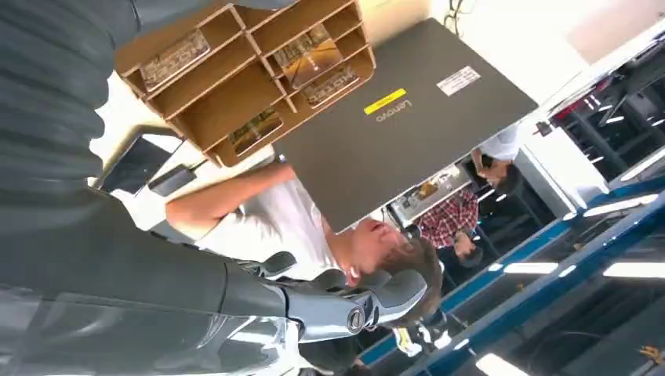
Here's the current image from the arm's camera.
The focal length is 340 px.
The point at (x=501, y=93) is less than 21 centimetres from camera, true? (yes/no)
No

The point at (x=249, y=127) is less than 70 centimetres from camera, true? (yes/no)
Yes

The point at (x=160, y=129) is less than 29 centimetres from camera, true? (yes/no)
No

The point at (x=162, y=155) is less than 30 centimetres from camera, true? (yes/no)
No

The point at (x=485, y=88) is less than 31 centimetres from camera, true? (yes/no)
No

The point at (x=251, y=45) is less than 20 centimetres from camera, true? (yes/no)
No

